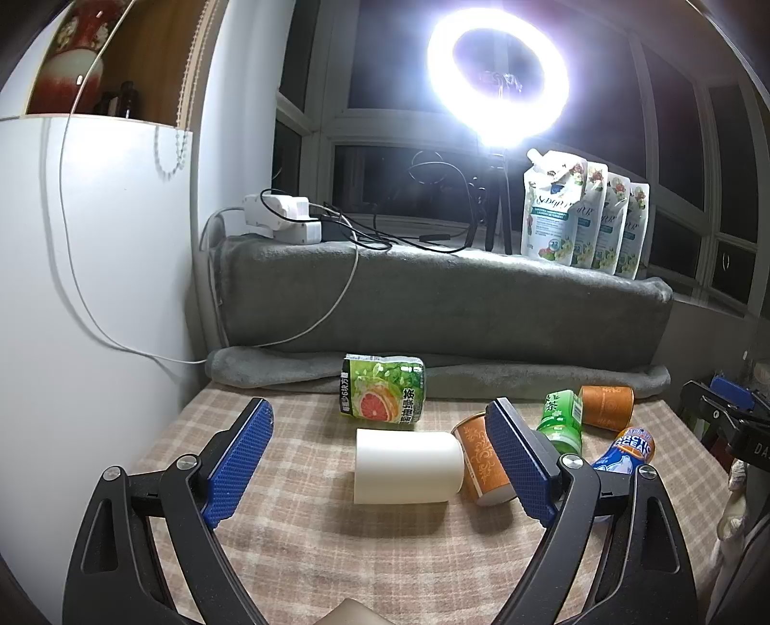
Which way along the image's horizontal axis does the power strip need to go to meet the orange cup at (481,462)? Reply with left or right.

right

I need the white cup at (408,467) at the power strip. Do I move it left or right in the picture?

left

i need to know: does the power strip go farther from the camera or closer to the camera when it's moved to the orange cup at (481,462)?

closer

